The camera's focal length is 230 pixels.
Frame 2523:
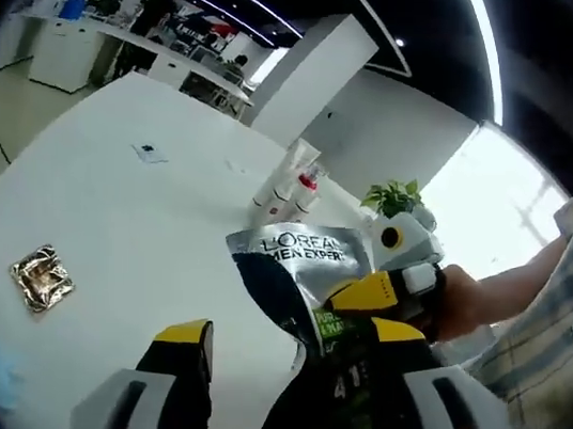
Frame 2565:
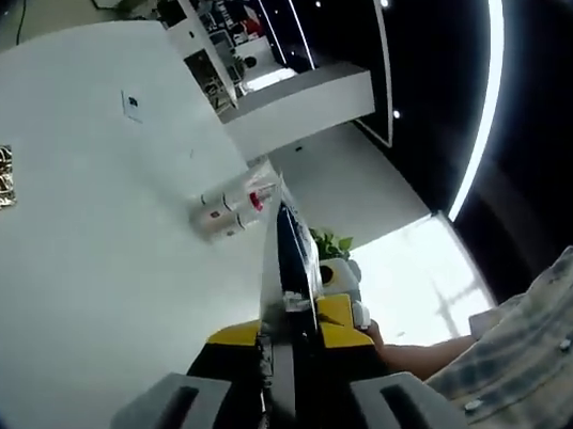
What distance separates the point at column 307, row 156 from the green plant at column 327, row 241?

258.1 cm

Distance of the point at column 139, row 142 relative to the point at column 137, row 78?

19.5 cm

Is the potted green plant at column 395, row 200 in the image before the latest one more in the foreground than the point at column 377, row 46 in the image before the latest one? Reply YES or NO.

YES

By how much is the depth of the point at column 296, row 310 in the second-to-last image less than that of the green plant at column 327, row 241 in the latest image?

113.4 cm

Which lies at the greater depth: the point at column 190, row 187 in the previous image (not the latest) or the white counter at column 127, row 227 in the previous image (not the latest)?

the point at column 190, row 187 in the previous image (not the latest)

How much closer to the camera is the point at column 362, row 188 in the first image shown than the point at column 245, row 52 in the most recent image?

224.4 cm

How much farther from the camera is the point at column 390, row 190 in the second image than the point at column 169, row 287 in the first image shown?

268.1 cm

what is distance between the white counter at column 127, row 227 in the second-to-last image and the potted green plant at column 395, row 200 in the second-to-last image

111.4 cm

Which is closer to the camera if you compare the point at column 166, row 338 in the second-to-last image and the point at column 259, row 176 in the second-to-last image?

the point at column 166, row 338 in the second-to-last image

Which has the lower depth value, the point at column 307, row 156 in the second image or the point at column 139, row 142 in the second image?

the point at column 139, row 142 in the second image

